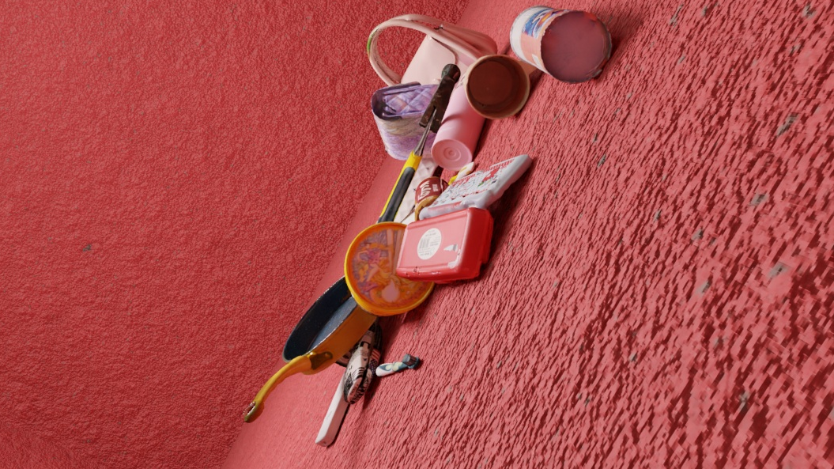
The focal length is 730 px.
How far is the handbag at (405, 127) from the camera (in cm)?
128.7
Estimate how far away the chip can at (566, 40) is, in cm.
78.2
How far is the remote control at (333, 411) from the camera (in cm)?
109.7
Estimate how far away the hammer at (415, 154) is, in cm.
118.5
